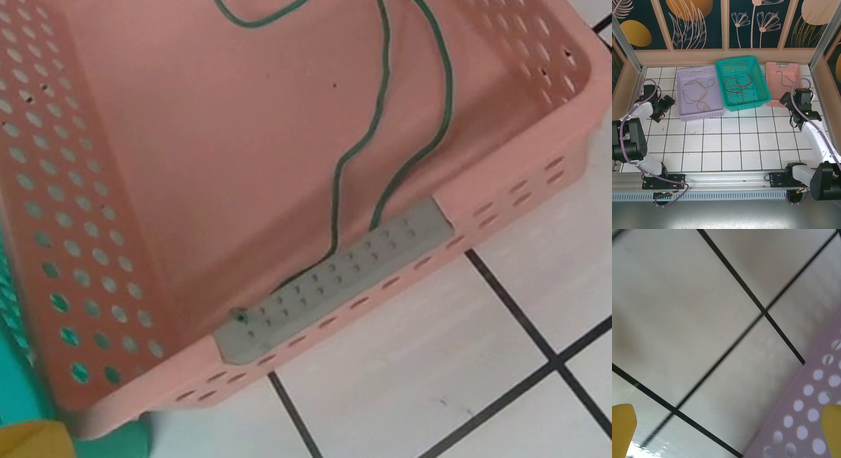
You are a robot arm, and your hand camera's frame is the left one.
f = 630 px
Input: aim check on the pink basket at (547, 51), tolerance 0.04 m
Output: no
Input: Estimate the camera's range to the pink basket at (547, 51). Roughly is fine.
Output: about 0.21 m
